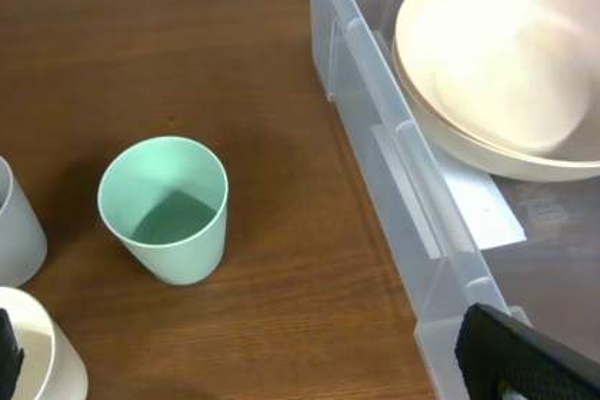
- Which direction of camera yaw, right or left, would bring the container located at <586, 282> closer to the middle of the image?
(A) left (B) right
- (B)
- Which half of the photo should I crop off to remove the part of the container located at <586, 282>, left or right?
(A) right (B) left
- (A)
